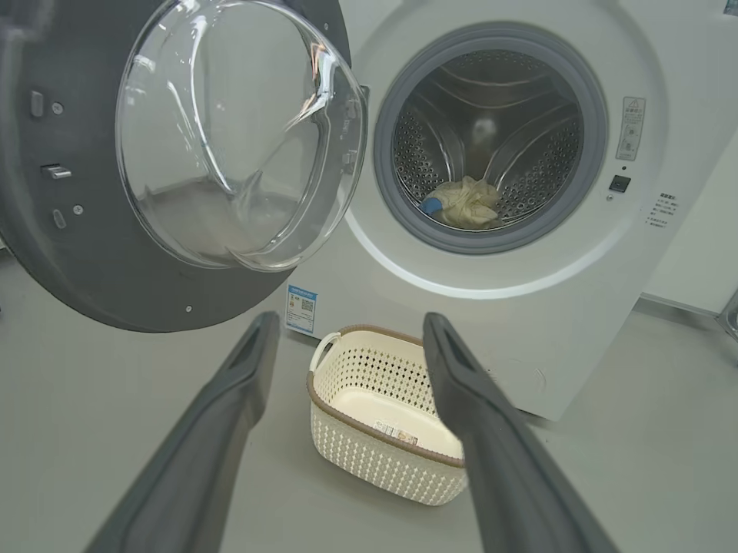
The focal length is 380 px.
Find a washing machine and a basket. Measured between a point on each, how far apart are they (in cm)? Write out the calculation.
Washing machine: at (214, 140), depth ≈ 32.0 cm
Basket: at (381, 435), depth ≈ 48.3 cm
Difference in the image plane ≈ 36.1 cm
Depth difference = 48.3 − 32.0 = 16.3 cm
Distance = √(difference in the image plane² + depth difference²) = √(36.1² + 16.3²) = 39.6 cm
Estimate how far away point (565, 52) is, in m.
0.478
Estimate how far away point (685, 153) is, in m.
0.467
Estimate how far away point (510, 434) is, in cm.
6.7
